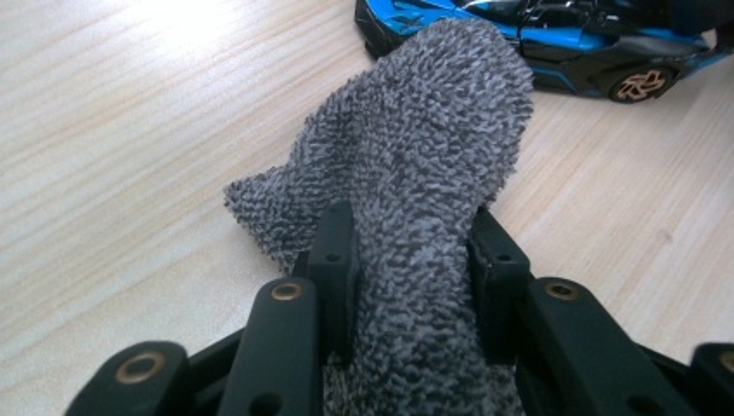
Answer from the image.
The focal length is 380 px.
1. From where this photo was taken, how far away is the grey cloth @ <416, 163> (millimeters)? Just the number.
81
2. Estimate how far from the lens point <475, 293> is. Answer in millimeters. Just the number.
74
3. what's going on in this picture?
a black gripper is around a fuzzy grey cloth on a light wooden surface, with a blue and black toy car behind it.
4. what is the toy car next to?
the toy car is next to the grey cloth.
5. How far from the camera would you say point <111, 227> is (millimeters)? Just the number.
120
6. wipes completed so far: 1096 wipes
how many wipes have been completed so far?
1096 wipes have been completed so far.
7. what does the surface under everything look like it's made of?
light-coloured wood
